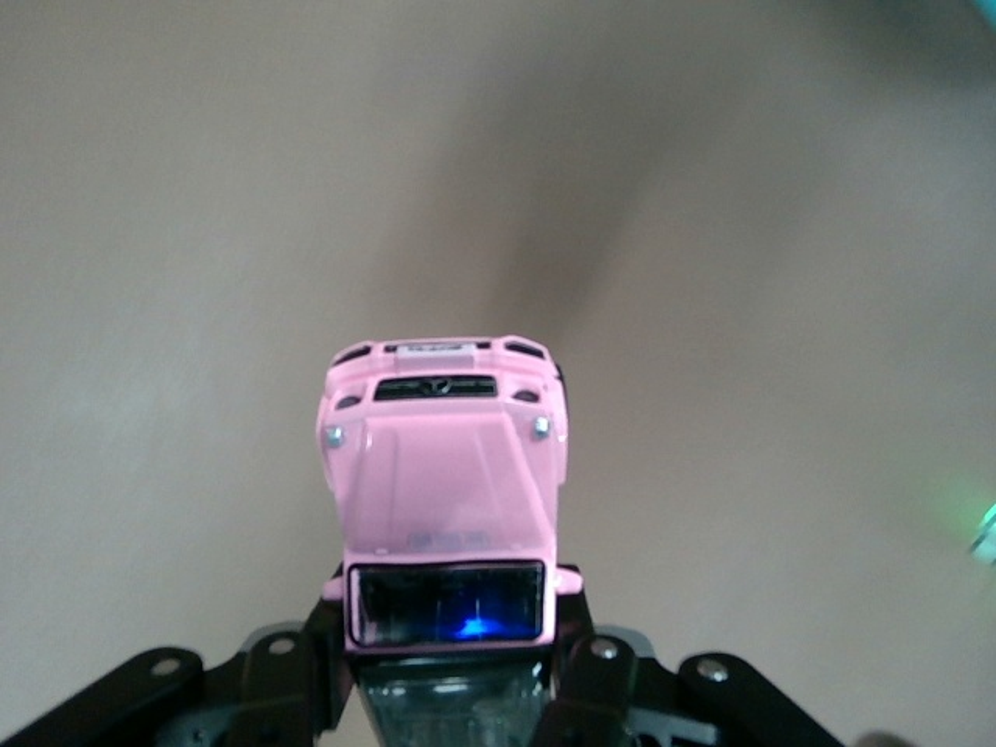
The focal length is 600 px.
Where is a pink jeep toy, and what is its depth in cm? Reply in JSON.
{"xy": [444, 431], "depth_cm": 11.8}
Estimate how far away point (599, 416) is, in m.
0.402
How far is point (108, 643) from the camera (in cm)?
36.7
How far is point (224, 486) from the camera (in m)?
0.355
